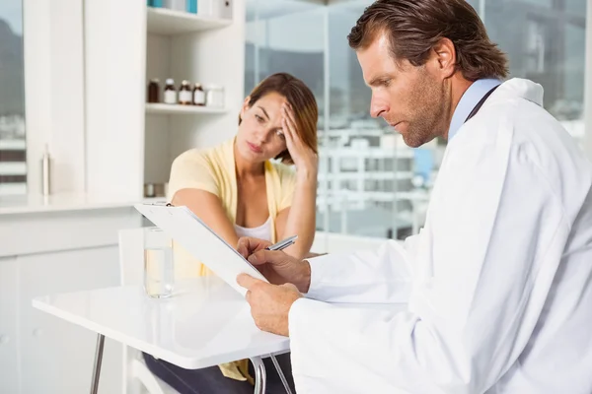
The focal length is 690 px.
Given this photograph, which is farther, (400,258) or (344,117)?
(344,117)

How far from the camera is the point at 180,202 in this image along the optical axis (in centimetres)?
216

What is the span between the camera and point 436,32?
53.3 inches

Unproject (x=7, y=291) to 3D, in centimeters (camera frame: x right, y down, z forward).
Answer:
(-103, 34, 245)

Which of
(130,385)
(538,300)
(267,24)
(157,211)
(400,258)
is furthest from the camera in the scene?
(267,24)

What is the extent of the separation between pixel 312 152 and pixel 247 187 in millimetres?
250

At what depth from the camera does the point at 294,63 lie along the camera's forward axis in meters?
4.66

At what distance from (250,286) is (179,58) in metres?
2.19

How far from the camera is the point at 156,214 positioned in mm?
1423

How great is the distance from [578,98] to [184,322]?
333 cm

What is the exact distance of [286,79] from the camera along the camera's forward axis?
2.26m

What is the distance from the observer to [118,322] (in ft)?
4.52

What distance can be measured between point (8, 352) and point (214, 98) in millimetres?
1345

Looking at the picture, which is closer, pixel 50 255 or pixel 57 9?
pixel 50 255

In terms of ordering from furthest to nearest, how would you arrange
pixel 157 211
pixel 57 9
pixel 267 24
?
pixel 267 24 > pixel 57 9 > pixel 157 211

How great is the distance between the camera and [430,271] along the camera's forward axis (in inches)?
43.3

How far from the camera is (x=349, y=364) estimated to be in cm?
113

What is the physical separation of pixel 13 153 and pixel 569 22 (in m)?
3.08

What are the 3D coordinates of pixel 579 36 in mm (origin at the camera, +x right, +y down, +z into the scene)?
(1629, -920, 3955)

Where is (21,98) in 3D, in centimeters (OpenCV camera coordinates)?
(-122, -44, 306)

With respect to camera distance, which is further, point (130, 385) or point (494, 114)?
point (130, 385)

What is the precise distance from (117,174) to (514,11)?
2.54m

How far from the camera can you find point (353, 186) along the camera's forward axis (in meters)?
4.74
